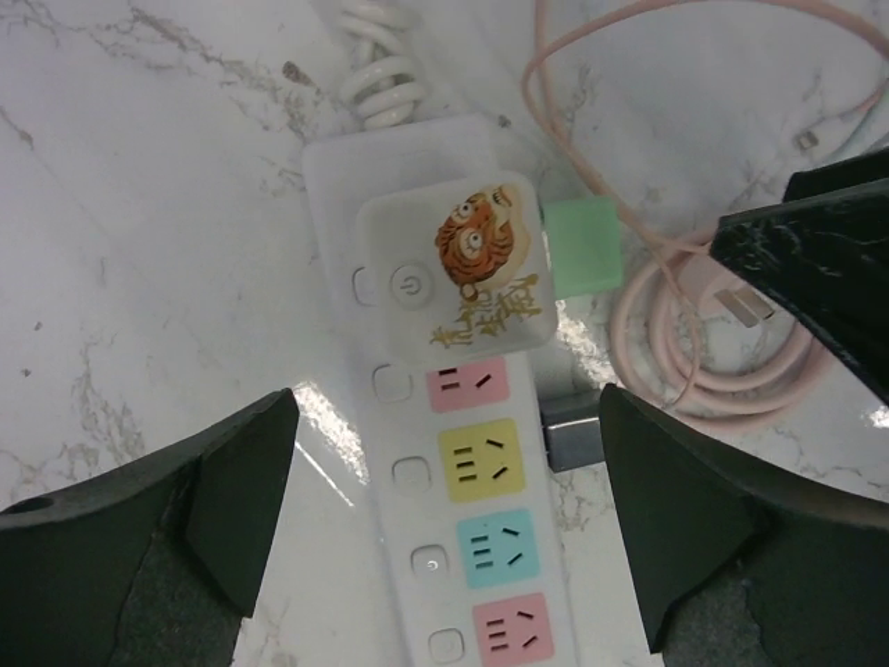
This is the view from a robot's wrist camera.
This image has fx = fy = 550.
Is the strip of image to the left of the plug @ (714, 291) wider than the strip to its right?

yes

Would pulling the plug toward the white cube adaptor mean dragging it to the left in the image?

yes

